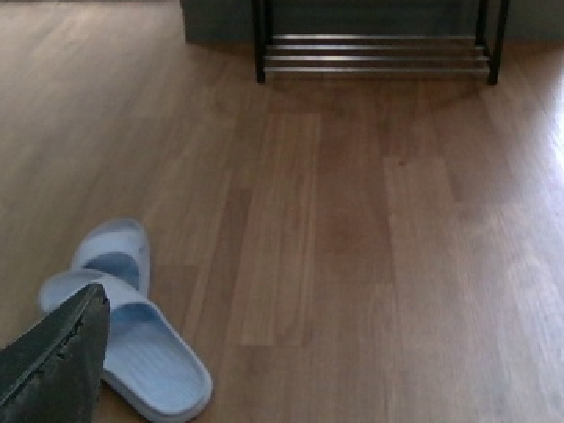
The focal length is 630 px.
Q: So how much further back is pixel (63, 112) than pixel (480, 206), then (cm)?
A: 31.4
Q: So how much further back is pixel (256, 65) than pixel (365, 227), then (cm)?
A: 43.7
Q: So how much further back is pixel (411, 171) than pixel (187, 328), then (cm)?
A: 26.0
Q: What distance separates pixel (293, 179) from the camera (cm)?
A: 104.0
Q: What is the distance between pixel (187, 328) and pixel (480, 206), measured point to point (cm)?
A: 48.2
